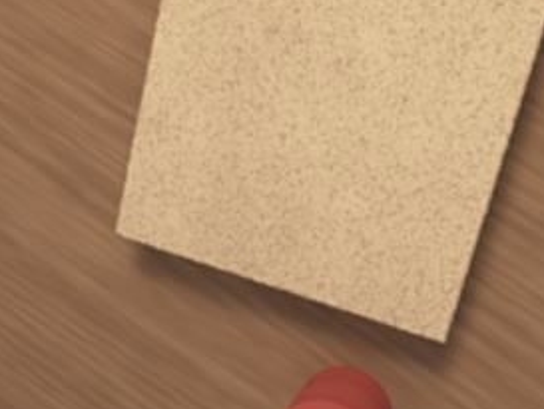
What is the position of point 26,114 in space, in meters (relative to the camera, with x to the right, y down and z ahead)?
(-0.101, -0.037, 0.369)

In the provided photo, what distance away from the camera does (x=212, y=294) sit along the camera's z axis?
0.357 m

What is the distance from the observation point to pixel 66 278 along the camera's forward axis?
0.377 m

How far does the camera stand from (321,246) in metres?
0.312

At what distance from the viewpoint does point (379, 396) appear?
334 mm

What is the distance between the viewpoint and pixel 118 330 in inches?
14.69

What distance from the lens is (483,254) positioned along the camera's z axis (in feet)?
1.056

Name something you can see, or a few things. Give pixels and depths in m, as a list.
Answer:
- box (341,60): 0.299 m

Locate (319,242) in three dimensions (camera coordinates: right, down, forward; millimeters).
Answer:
(17, 14, 312)

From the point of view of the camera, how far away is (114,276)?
370 millimetres

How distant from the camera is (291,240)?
0.315m
